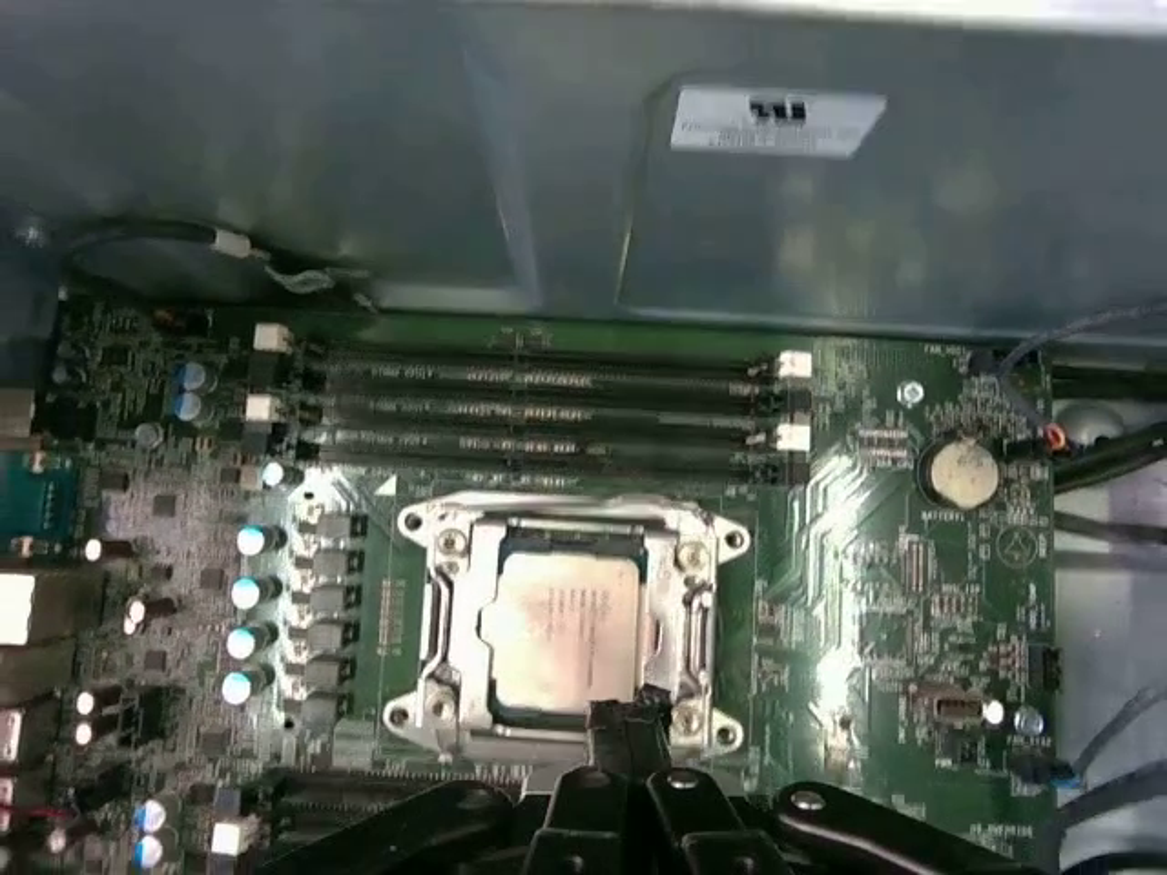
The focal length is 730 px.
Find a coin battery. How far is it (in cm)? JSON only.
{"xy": [958, 473], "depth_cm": 21.1}
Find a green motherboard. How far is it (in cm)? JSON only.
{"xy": [877, 602], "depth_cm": 21.2}
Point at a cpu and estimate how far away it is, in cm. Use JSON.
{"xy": [562, 624], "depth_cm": 20.3}
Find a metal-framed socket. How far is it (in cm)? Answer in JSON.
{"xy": [438, 602], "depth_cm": 20.6}
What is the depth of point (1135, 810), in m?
0.219
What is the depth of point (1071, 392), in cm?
23.4
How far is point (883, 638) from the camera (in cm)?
21.1
